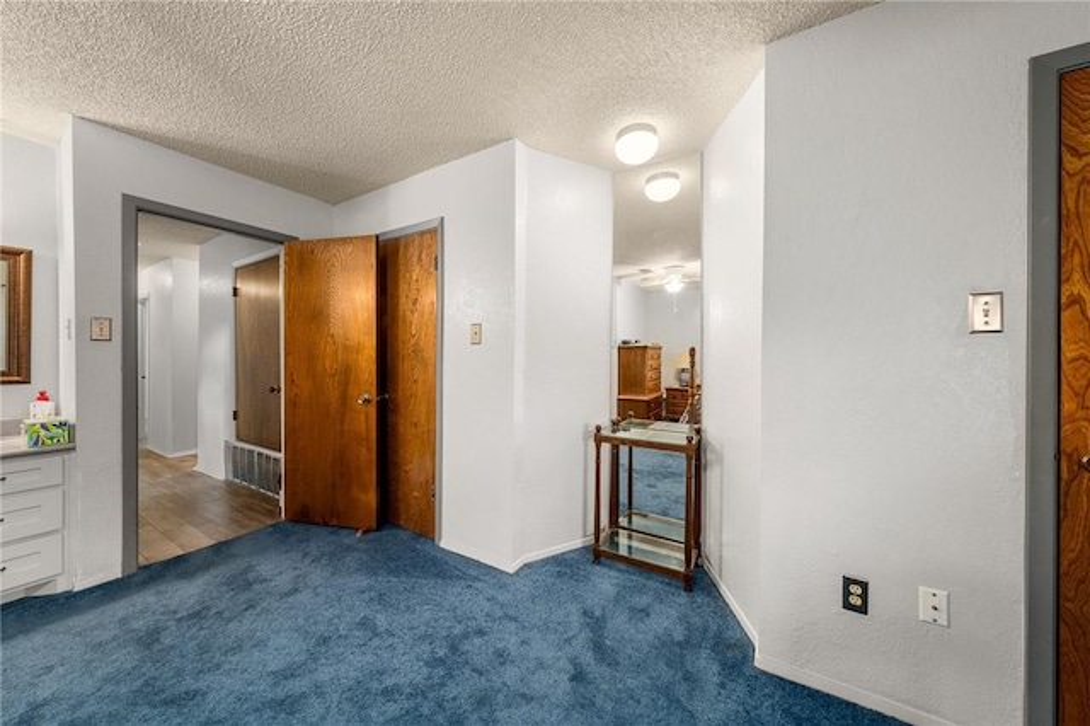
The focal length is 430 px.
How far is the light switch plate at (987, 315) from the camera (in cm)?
125.2
